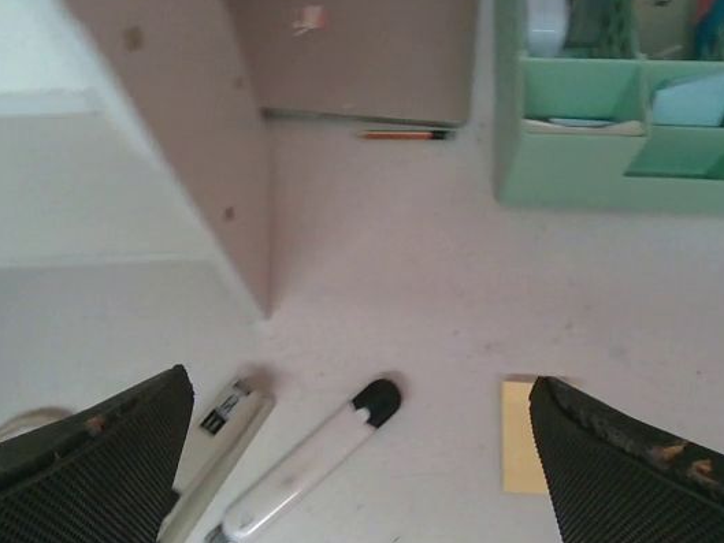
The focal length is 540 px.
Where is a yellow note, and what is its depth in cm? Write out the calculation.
Position in the image: (522, 465)
Endpoints: (518, 381), (526, 493)
Size in pixels = sqrt((526 - 518)**2 + (493 - 381)**2) = 112 px
Real size ~ 7.7 cm
Depth = focal length * real size / size in pixels = 540 * 7.7 / 112 = 37.1 cm
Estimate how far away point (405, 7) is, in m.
0.50
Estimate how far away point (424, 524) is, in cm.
36.5
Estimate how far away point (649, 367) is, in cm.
39.3
